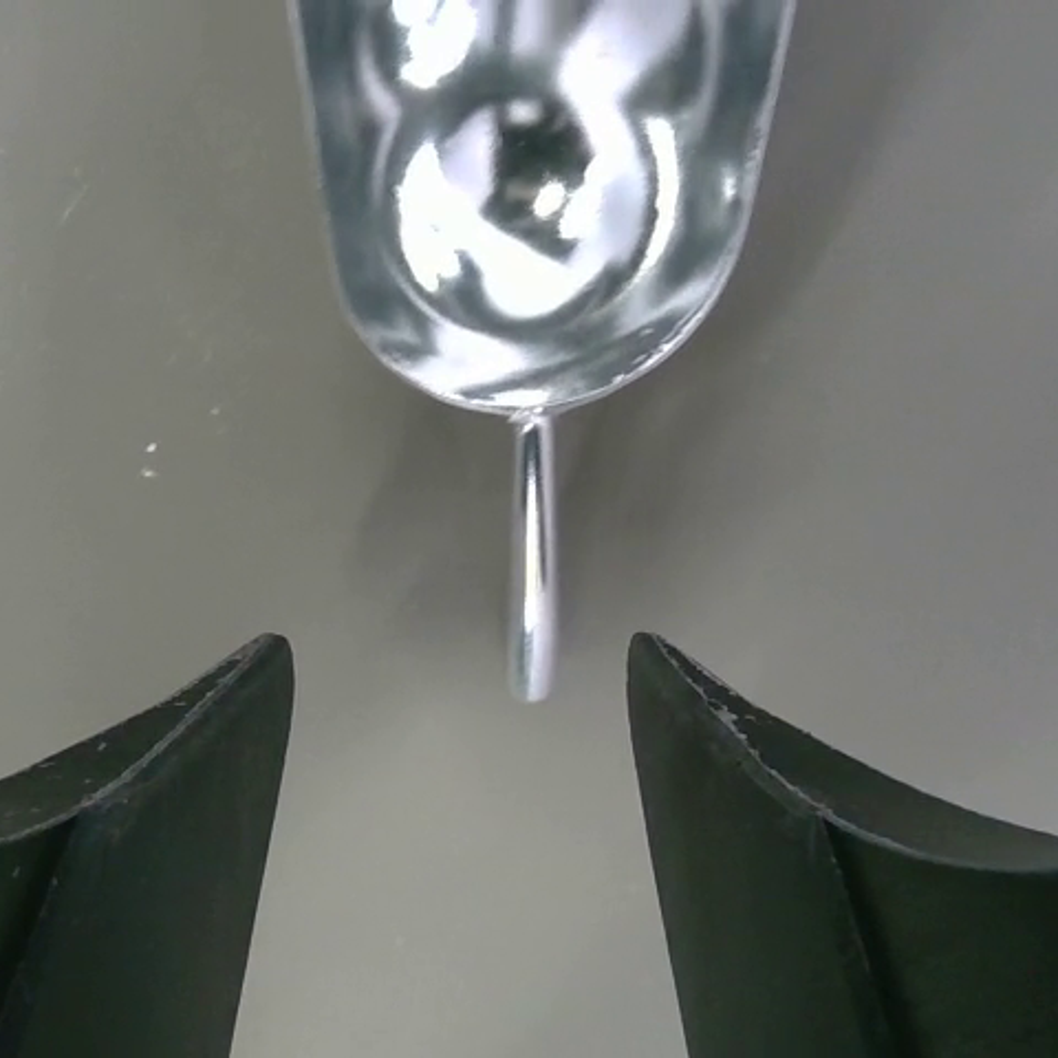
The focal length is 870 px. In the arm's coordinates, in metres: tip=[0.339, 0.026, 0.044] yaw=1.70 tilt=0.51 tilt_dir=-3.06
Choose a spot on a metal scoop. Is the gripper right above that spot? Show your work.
Metal scoop: pixel (541, 164)
Spot straight below the gripper: (457, 583)
Offset right in the image ≈ 0.013 m
Offset up in the image ≈ 0.078 m
Image right, in the arm's axes = (cos(yaw), sin(yaw)) = (cos(1.70), sin(1.70)) = (-0.129, 0.992)
Image up, in the arm's axes = (-sin(yaw), cos(yaw)) = (-0.992, -0.129)
Move = offset right · image right + offset up · image up = 0.013 · (-0.129, 0.992) + 0.078 · (-0.992, -0.129) = (-0.079, 0.003) m
New position = tip + move = (0.339, 0.026) + (-0.079, 0.003) = (0.260, 0.029) m
Length of the move = √((-0.079)² + 0.003²) = 0.079 m
Lined up (within 0.02 m)? 0.079 ≥ 0.02, so no
